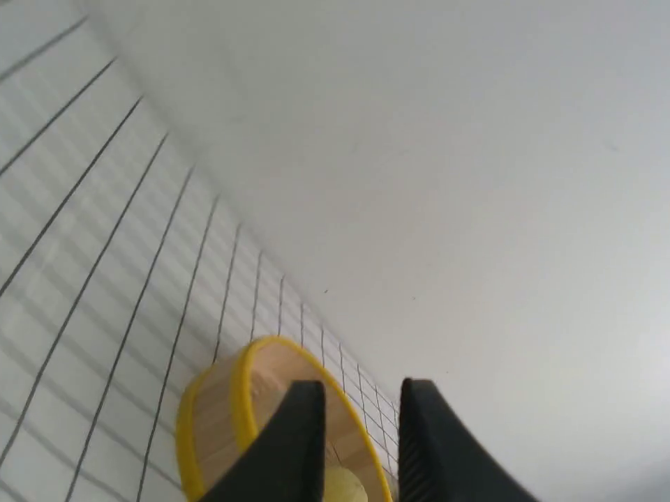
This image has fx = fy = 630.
- Tell me how far into the scene the spot at pixel (x=3, y=21) sits, measured from the camera. Answer in meters. No need to be exact.
- 0.48 m
- Tell me how far into the scene the spot at pixel (x=269, y=294) sits, measured from the camera. Answer in meters. No need to be exact.
- 0.74 m
- Tell me how far into the scene the spot at pixel (x=663, y=464) sits, measured from the camera. Answer in meters. No need to be exact.
- 0.99 m
- Tell me how far into the scene the spot at pixel (x=209, y=73) sits, measured from the camera. Answer in meters. No need to be exact.
- 0.64 m
- Tell me how far into the scene the spot at pixel (x=563, y=78) sits, measured from the camera. Answer in meters. No need to be exact.
- 0.63 m
- Tell me how far into the scene the spot at pixel (x=655, y=205) sits, measured from the camera. Answer in meters. No need to be exact.
- 0.72 m
- Please tell me the depth of the spot at pixel (x=500, y=426) as seen from the camera. Answer in meters. No need to be exact.
- 0.93 m
- Please compute the straight-line distance between the spot at pixel (x=209, y=73) and the spot at pixel (x=500, y=426). Answer in meters. No need to be exact.
- 0.64 m
